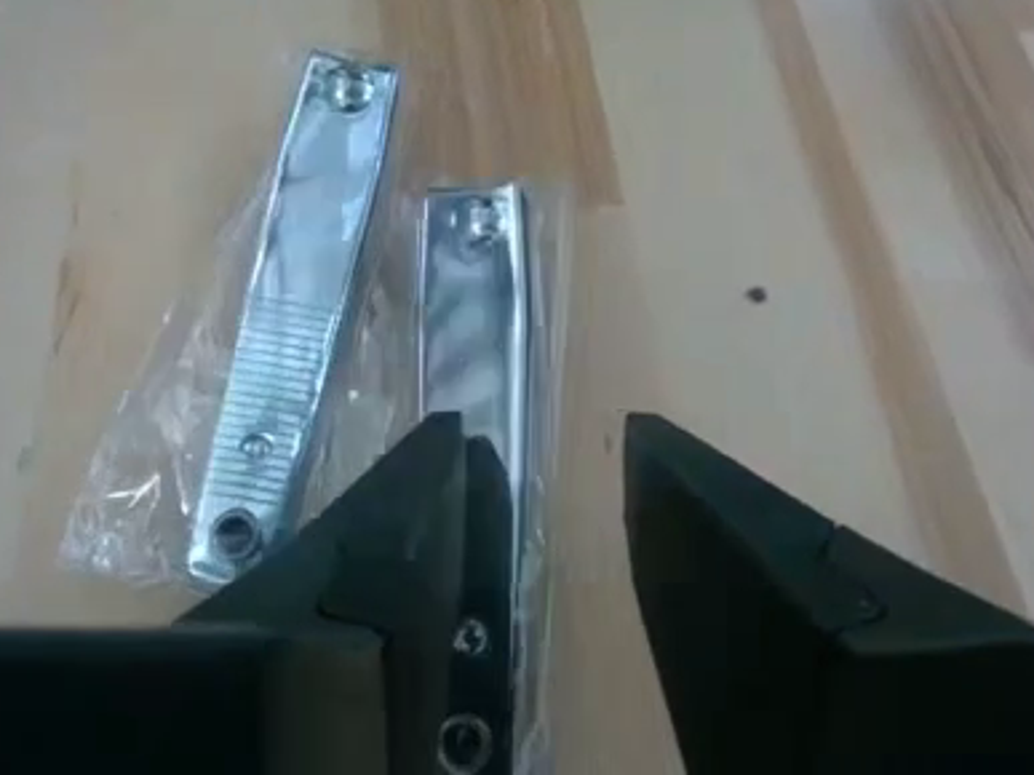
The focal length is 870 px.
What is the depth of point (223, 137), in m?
0.146
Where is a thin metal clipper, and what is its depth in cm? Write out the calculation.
Location: (305, 284)
Endpoints: (240, 314), (347, 339)
Size in pixels = sqrt((347 - 240)^2 + (339 - 314)^2) = 110 px
Actual size ≈ 1.6 cm
Distance from the camera = focal length * actual size / size in pixels = 870 * 1.6 / 110 = 12.7 cm
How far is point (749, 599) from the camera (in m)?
0.069
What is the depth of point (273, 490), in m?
0.112
